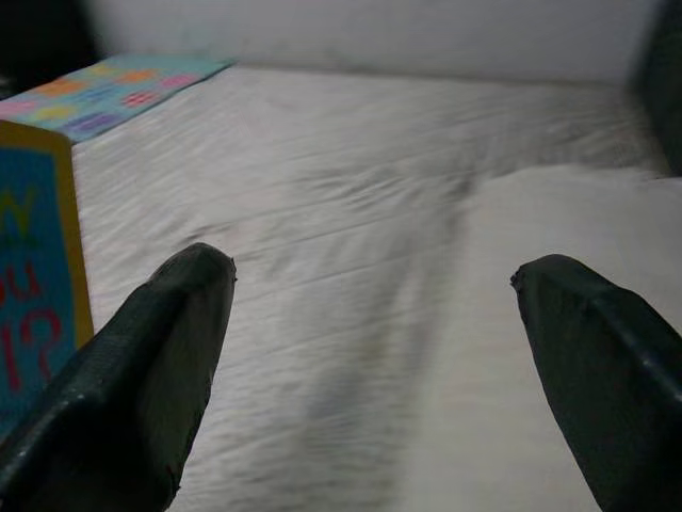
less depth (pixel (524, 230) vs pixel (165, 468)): Pixel (165, 468)
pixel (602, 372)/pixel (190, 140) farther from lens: Pixel (190, 140)
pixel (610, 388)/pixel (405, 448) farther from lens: Pixel (405, 448)
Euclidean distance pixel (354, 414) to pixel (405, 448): 59 mm
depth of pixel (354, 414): 439 mm
